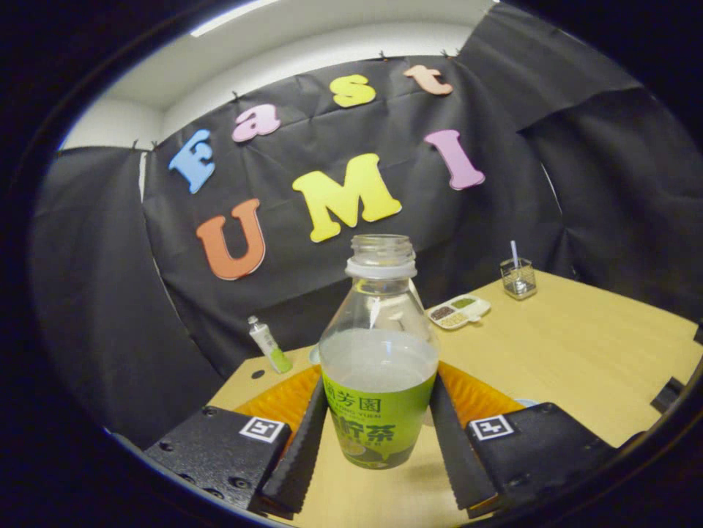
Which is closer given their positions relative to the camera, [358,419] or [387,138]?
[358,419]

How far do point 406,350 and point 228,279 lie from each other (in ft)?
3.029

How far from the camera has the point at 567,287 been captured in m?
0.446

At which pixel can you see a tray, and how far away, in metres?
[459, 311], 0.601 metres

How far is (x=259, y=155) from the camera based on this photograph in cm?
85.6

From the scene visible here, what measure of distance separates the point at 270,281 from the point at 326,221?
0.327m

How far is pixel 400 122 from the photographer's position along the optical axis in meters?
0.796

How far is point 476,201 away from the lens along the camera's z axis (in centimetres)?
78.1

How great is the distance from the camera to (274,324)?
85.3 centimetres

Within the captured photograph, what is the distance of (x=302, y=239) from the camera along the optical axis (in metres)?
0.845

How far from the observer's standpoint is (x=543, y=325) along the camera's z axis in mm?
368

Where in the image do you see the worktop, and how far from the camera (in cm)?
[565, 351], 25.1 cm

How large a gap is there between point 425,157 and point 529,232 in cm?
55.8

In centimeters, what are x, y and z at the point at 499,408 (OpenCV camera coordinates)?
(5.8, 6.9, 6.5)

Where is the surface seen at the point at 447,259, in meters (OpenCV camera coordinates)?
(0.346, -0.018, 0.804)

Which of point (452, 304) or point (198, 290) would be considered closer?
point (452, 304)

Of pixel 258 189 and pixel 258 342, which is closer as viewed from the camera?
pixel 258 342

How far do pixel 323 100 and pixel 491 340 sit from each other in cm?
121.3

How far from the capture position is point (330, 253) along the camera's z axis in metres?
0.839

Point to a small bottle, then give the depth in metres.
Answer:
(269,345), 0.613 metres

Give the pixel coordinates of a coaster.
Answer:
[315,355]
